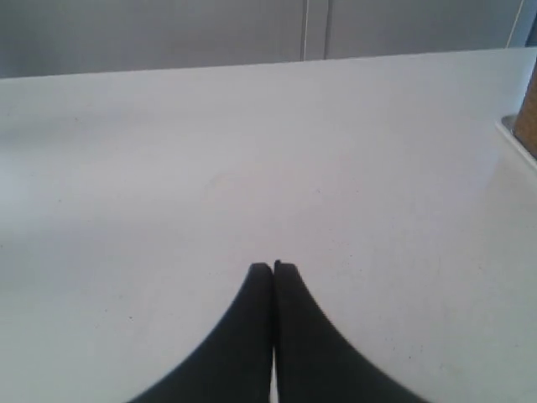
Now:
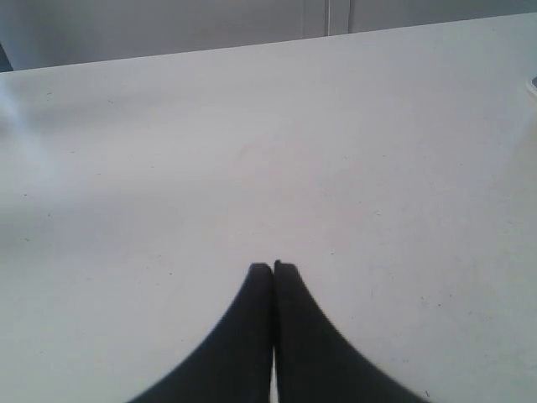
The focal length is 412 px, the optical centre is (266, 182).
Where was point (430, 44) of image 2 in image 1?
[403, 75]
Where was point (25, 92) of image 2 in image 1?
out of view
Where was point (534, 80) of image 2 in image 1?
[502, 119]
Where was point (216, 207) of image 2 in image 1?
[186, 242]
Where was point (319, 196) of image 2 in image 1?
[293, 232]
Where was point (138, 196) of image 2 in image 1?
[103, 227]
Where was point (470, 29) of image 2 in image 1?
[442, 62]
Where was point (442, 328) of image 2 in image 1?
[415, 382]
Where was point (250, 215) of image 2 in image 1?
[222, 251]
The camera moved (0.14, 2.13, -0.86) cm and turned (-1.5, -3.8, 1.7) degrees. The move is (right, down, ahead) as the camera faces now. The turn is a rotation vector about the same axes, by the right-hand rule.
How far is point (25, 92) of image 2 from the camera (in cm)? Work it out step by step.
In image 1: out of view, so can't triangulate
Depth by eye ≈ 61.5 cm
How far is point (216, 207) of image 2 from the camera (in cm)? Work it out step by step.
In image 1: (186, 242)
Lens distortion: small
Corrected for the turn = (186, 242) rotated by (1.5, 3.8, -1.7) degrees = (216, 232)
Shift in y = 232 − 207 = 25 px
Pixels from centre = 232 − 182 = 50 px
Depth = (focal length × move down − pixels from centre × move ahead) / shift = (412 × 2.13 − 50 × (-0.86)) / 25 = (877.56 − (-43)) / 25 = 920.56 / 25 = 36.8 cm
